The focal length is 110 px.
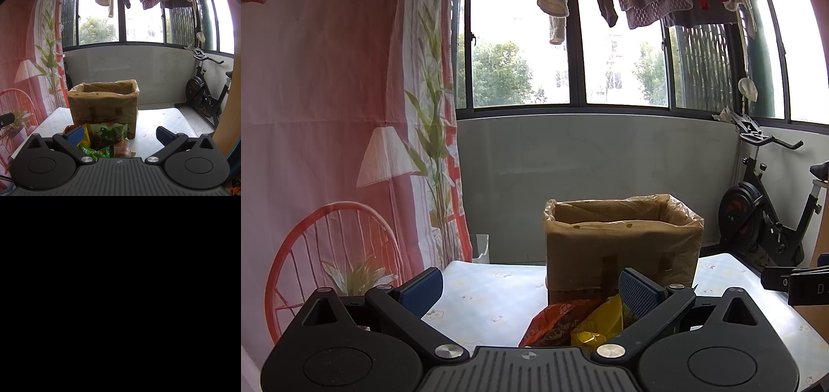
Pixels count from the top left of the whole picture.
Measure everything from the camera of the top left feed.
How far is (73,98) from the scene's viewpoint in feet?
1.465

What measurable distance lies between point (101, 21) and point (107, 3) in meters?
0.735

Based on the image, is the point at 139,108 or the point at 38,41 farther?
the point at 139,108

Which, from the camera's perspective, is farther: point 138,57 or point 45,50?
point 138,57

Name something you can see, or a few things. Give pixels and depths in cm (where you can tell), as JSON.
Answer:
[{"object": "exercise bike", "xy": [204, 93], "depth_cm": 109.4}, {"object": "yellow packet", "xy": [85, 135]}, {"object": "large green packet", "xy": [109, 132], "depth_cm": 39.9}, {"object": "table", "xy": [158, 120], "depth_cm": 62.7}, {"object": "plastic bag", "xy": [104, 104], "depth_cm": 44.4}, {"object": "small green packet", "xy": [95, 152], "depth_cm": 32.3}]

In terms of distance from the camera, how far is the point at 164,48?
1.582m

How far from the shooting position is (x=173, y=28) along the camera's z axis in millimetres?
1602

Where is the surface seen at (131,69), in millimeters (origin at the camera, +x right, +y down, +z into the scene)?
(187, -470, 1691)

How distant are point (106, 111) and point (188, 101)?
172.3 cm

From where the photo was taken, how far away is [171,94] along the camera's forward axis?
6.236 ft

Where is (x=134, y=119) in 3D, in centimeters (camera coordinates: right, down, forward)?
(6.2, 8.3, 46.9)

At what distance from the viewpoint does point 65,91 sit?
3.362 feet

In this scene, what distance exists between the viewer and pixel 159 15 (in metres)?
1.451

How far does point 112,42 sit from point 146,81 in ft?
2.790

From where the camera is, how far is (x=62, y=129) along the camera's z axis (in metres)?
0.571

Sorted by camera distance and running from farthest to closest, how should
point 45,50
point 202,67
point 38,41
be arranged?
1. point 202,67
2. point 45,50
3. point 38,41

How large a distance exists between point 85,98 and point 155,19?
6.134ft

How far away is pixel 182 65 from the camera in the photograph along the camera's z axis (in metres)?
1.687
